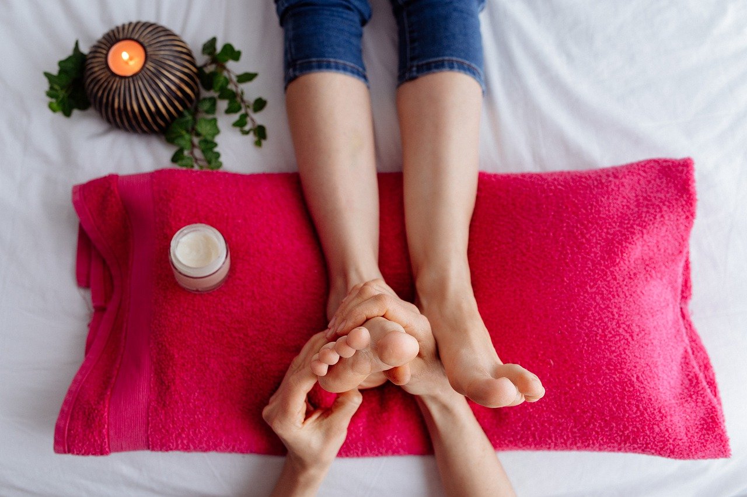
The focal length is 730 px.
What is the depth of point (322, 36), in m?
0.821
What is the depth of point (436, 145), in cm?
78.3
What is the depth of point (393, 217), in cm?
82.3
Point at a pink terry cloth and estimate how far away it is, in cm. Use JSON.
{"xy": [530, 294], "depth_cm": 76.4}
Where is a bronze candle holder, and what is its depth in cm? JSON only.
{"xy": [140, 77], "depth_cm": 83.1}
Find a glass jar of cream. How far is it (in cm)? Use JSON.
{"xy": [199, 257], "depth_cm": 75.4}
